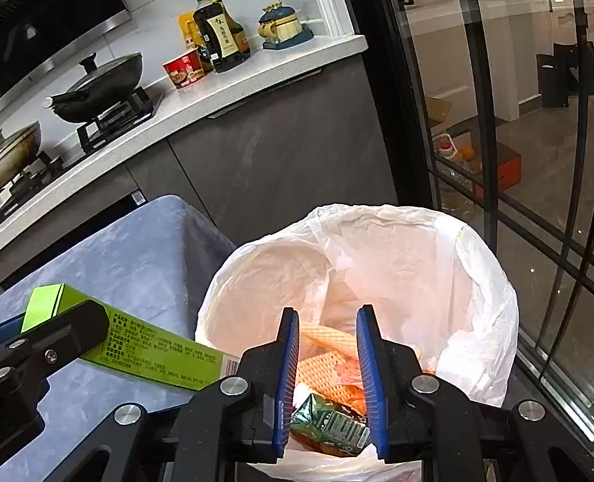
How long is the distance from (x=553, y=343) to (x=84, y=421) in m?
0.870

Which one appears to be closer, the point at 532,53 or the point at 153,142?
the point at 532,53

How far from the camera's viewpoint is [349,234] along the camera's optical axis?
350 millimetres

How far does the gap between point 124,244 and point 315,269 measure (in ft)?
0.920

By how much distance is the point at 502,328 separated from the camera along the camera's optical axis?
19.0 centimetres

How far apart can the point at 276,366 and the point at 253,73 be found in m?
0.797

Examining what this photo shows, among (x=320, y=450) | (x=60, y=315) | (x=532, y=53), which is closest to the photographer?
(x=60, y=315)

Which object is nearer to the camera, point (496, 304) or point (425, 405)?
point (425, 405)

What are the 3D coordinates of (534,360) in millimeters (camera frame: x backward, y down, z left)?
(-729, 322, -615)

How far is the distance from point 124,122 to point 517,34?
3.082ft

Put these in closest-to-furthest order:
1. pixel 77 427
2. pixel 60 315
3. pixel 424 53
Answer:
1. pixel 60 315
2. pixel 77 427
3. pixel 424 53

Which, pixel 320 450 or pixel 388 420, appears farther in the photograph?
pixel 320 450

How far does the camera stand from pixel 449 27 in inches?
20.15

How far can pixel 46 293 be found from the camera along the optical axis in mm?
123

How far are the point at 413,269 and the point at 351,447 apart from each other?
7.57 inches

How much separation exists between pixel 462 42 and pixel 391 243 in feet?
1.441

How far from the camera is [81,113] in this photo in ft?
2.662

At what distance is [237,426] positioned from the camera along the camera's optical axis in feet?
0.224

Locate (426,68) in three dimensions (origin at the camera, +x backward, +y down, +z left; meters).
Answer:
(-0.659, -0.376, -0.275)

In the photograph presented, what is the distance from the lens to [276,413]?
0.072 meters

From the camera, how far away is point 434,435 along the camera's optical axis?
0.059 meters

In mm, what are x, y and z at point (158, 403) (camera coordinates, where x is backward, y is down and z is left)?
(-240, 127, 111)

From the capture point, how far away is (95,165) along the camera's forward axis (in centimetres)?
71.0
